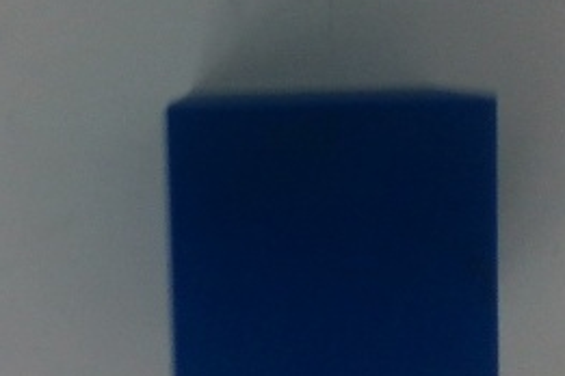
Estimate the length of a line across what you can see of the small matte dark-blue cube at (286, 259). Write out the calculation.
Actual span ≈ 4.8 cm
Endpoints: (172, 262), (494, 255)
Span in the image = √((494 − 172)² + (262 − 255)²) = 322 px
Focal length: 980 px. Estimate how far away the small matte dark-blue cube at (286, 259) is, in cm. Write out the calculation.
Depth = focal length × actual span / span in the image = 980 × 4.8 / 322 = 14.6 cm
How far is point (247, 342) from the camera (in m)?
0.146
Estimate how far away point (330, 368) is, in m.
0.146
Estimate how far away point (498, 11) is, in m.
0.195
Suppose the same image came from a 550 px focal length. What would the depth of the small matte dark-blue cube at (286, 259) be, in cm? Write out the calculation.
Depth = focal length × actual span / span in the image = 550 × 4.8 / 322 = 8.2 cm
